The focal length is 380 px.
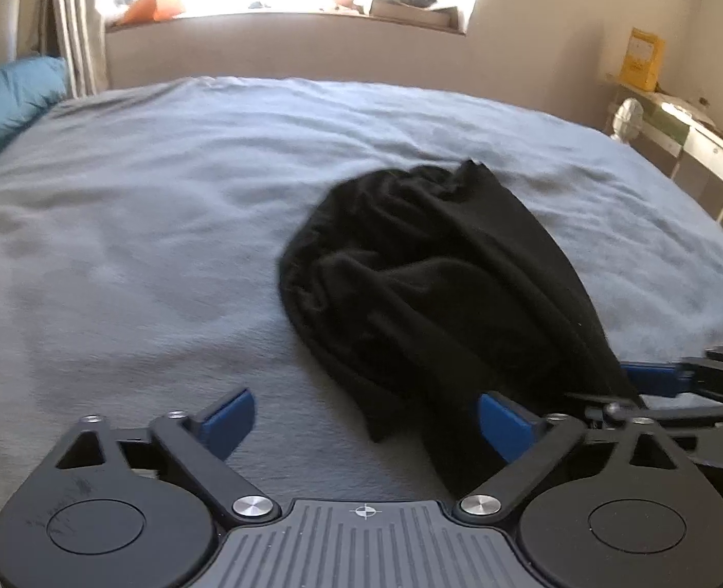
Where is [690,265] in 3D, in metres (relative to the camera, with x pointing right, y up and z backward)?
(0.417, 0.039, -0.354)

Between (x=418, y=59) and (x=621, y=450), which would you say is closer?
(x=621, y=450)

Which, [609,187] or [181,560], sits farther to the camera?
[609,187]

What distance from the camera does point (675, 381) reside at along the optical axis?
5.60 inches

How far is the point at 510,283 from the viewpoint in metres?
0.20

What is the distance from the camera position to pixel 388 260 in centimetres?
24.6

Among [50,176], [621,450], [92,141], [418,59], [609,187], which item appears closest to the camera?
[621,450]

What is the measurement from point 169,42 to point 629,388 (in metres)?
1.57

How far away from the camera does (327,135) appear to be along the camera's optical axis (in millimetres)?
442

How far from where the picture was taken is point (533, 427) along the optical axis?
0.10 m

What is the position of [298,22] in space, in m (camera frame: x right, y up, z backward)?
(-0.228, 0.965, -1.111)

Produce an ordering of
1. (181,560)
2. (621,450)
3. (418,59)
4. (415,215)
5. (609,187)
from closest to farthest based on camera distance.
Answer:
(181,560) < (621,450) < (415,215) < (609,187) < (418,59)

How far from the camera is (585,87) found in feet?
4.23

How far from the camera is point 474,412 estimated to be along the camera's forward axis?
15.5 centimetres

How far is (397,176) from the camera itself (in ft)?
0.95

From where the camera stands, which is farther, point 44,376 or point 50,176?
point 50,176

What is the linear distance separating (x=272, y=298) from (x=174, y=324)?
63 mm

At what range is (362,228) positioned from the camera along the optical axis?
260 millimetres

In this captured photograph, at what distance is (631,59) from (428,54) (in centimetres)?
86.9

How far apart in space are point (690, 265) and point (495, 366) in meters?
0.40

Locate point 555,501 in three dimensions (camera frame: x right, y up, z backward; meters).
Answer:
(0.036, -0.039, -0.058)

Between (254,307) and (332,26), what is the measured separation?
1325 mm

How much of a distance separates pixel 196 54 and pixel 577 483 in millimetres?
1537
